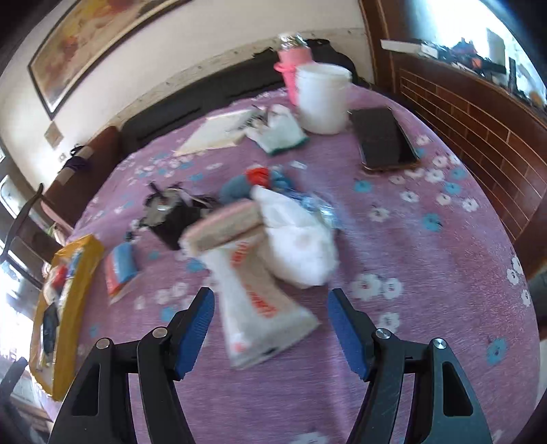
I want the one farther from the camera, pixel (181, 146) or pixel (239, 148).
Pixel (181, 146).
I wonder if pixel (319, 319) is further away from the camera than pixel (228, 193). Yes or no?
No.
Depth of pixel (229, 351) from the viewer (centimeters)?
15.5 centimetres.
